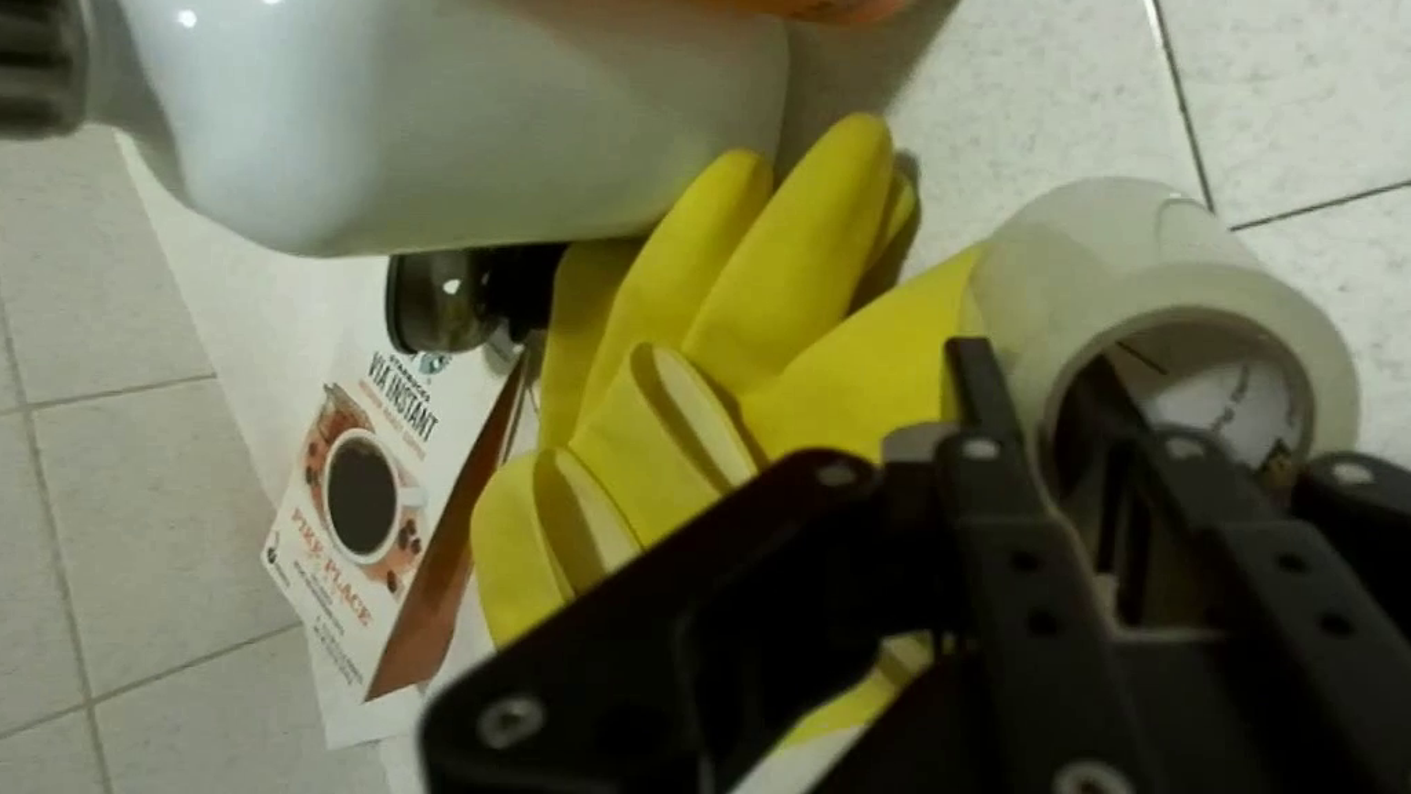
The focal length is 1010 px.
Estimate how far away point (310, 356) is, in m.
0.398
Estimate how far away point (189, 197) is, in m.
0.178
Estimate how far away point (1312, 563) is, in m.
0.098
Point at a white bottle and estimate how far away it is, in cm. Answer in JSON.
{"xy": [383, 95], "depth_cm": 17.2}
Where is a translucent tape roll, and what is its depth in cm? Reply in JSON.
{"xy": [1119, 279], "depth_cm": 14.8}
